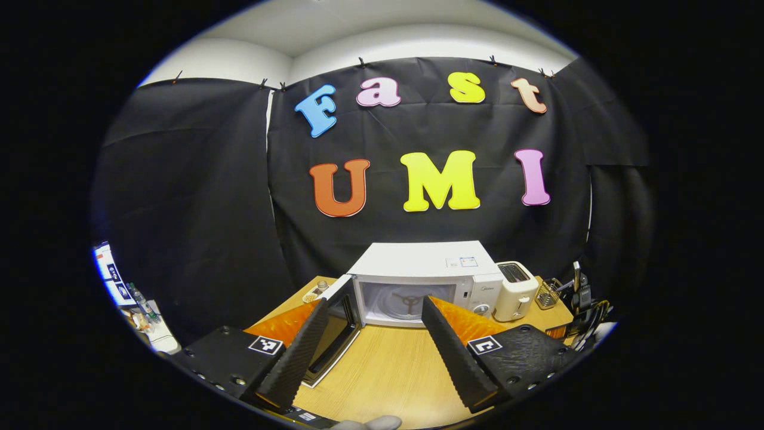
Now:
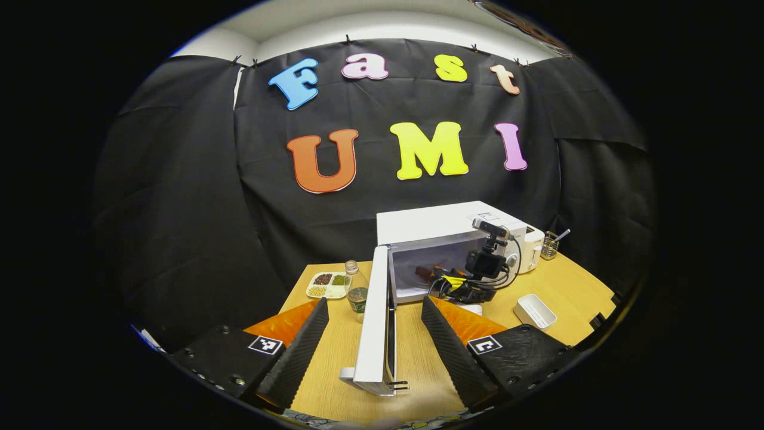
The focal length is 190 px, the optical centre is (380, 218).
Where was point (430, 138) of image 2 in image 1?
[440, 170]
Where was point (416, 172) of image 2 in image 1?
[423, 205]
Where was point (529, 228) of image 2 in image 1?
[521, 277]
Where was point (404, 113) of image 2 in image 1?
[415, 143]
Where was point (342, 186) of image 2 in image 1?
[353, 213]
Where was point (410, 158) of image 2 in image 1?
[418, 190]
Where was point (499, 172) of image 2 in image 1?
[515, 207]
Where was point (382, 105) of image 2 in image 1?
[394, 134]
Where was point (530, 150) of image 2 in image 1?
[557, 181]
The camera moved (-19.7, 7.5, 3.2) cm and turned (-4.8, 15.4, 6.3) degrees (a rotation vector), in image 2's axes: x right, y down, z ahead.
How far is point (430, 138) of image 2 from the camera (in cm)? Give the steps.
Same point in image 1: (440, 170)
Lens distortion: too large to triangulate
Estimated depth ≈ 75.0 cm
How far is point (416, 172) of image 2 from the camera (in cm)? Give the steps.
Same point in image 1: (423, 205)
Lens distortion: too large to triangulate
Estimated depth ≈ 77.8 cm
